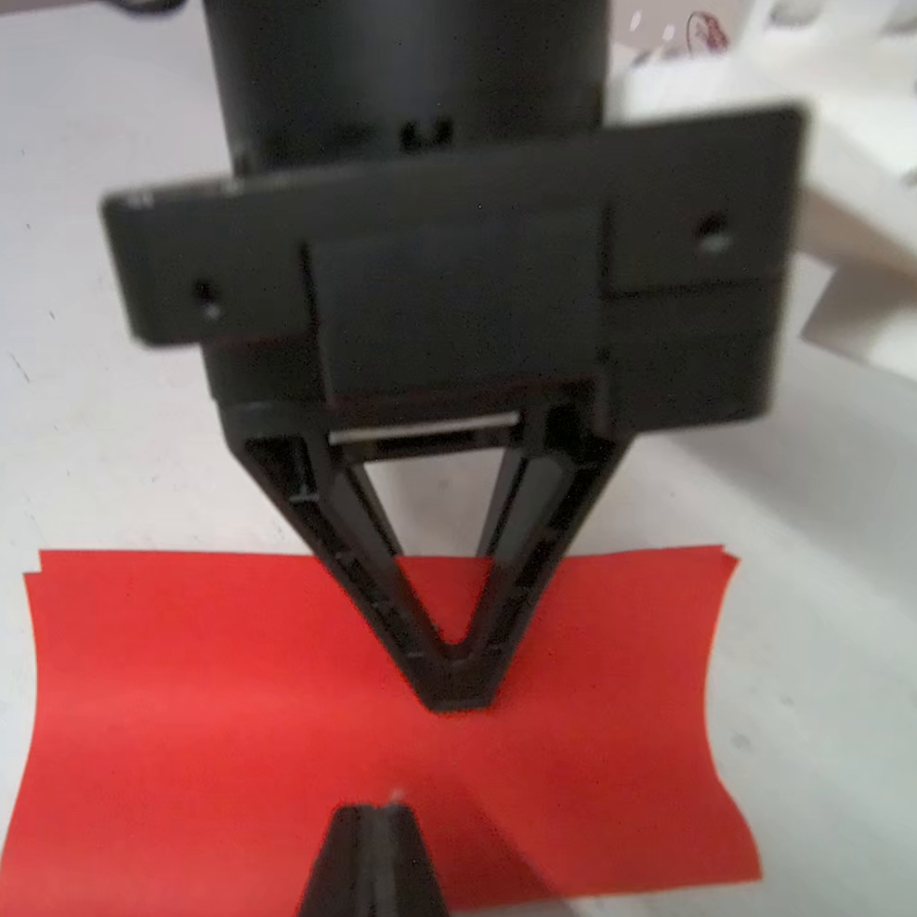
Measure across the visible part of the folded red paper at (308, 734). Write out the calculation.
Physical span ≈ 15.3 cm
Opposite edges: (27, 756), (707, 703)
Span in the image = sqrt((707 - 27)^2 + (756 - 703)^2) = 682 px
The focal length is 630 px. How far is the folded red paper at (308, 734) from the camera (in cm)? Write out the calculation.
Distance from the camera = focal length * physical span / span in the image = 630 * 15.3 / 682 = 14.1 cm
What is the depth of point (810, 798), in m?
0.137
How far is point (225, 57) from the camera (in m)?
0.079
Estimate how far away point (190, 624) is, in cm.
15.0
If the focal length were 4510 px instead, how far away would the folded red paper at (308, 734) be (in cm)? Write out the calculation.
Distance from the camera = focal length * physical span / span in the image = 4510 * 15.3 / 682 = 101.2 cm
